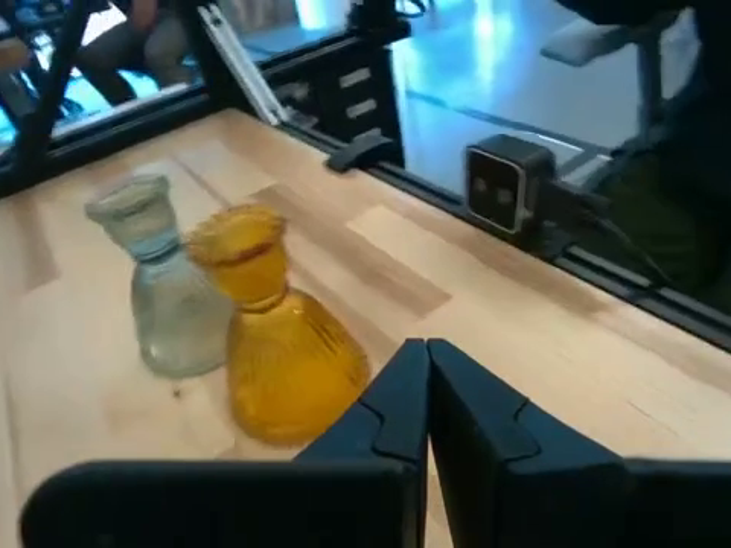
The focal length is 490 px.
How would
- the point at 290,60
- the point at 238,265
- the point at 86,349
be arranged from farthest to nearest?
the point at 290,60 > the point at 86,349 > the point at 238,265

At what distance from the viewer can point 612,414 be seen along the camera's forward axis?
19.5 centimetres

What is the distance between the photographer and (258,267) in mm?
185

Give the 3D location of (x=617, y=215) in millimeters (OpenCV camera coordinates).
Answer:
(337, -78, 645)

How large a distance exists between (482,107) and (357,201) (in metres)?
2.416

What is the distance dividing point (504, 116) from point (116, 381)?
2.445m

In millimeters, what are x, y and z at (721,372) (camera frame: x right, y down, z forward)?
(149, 41, 199)

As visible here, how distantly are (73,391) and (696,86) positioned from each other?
71.4cm

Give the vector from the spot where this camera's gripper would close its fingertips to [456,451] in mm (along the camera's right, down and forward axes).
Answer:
(0, 8, -30)

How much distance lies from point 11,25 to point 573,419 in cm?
216.7

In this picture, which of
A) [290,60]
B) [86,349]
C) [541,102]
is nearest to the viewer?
[86,349]

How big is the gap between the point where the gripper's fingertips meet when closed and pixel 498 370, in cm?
12.7

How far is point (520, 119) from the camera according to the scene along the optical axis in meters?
2.357

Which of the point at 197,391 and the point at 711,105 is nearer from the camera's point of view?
the point at 197,391

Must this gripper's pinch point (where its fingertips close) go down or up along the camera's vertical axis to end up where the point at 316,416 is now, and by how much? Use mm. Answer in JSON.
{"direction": "down", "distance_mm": 42}

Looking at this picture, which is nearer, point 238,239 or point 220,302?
point 238,239

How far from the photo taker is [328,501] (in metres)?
0.035

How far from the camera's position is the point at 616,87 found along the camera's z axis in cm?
244.0

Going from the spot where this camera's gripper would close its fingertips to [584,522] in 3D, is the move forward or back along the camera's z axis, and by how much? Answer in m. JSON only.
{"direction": "back", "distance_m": 0.069}

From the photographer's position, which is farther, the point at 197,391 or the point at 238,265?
the point at 197,391

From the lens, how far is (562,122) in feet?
7.380

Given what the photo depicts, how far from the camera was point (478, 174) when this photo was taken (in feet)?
0.939

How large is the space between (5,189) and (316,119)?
14.35 inches

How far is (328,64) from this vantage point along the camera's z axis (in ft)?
2.146

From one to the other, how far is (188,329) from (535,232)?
0.657ft

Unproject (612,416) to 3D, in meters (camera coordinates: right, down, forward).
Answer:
(0.100, 0.058, 0.195)

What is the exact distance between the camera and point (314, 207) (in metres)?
0.378
